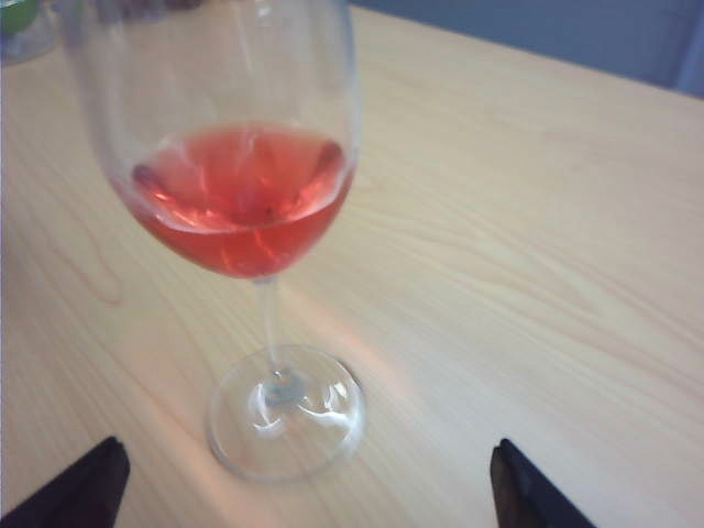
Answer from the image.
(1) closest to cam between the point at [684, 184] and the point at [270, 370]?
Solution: The point at [270, 370].
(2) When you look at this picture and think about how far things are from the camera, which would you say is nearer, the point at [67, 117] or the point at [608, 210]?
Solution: The point at [608, 210].
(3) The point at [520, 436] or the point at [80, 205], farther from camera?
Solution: The point at [80, 205].
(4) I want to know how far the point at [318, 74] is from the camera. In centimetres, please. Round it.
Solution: 60 cm.
